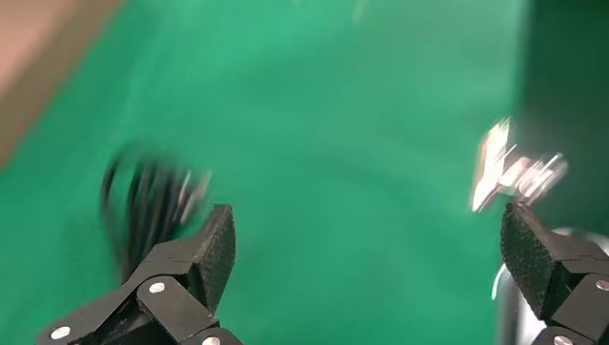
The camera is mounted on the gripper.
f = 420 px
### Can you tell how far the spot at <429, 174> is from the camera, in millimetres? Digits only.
285

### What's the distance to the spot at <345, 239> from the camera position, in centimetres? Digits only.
27.4

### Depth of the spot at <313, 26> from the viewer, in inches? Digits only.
12.9

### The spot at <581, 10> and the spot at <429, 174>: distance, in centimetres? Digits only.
133.5

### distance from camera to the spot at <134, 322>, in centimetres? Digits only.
10.3

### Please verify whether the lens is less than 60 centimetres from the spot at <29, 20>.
yes

